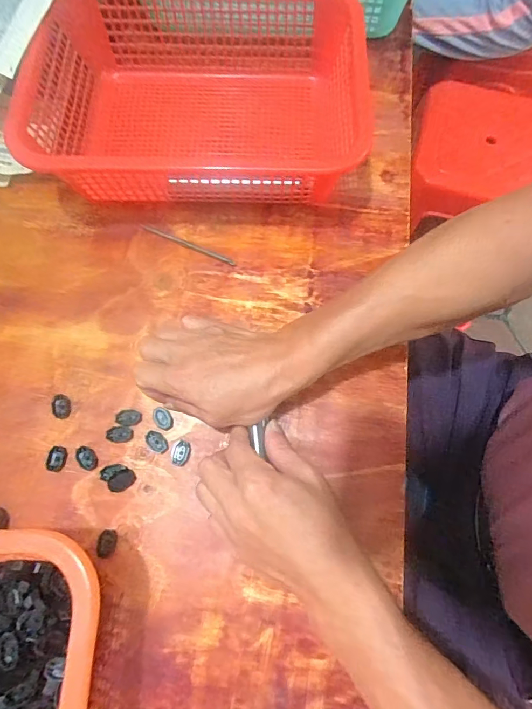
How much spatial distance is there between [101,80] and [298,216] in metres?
0.297

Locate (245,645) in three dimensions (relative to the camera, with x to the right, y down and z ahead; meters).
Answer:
(-0.016, 0.235, 0.338)

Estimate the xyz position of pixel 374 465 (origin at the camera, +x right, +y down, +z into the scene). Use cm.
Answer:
(10.1, 10.1, 37.5)

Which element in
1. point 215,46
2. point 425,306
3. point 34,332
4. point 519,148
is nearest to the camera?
point 425,306

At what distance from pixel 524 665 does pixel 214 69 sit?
0.741 meters

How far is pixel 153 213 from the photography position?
0.458m

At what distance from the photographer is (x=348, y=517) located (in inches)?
14.31

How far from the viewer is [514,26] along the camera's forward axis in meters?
0.764

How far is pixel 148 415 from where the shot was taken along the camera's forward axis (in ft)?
1.285

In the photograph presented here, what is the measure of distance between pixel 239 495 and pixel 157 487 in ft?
0.360

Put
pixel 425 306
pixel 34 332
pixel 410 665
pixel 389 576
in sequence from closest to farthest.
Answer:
pixel 410 665 < pixel 425 306 < pixel 389 576 < pixel 34 332

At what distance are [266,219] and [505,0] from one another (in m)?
0.737

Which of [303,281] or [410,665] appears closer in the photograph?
[410,665]

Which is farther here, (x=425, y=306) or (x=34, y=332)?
(x=34, y=332)

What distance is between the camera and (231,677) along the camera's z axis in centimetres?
33.2

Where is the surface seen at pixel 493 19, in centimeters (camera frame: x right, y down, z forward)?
(44.0, -64.7, 76.4)

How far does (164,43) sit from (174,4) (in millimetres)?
46

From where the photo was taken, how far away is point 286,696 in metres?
0.324

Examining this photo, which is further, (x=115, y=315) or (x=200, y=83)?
(x=200, y=83)

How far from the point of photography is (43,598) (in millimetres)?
321

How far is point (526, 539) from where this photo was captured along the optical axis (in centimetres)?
30.6

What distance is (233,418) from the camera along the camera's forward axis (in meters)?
0.344

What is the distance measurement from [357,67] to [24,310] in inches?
16.35
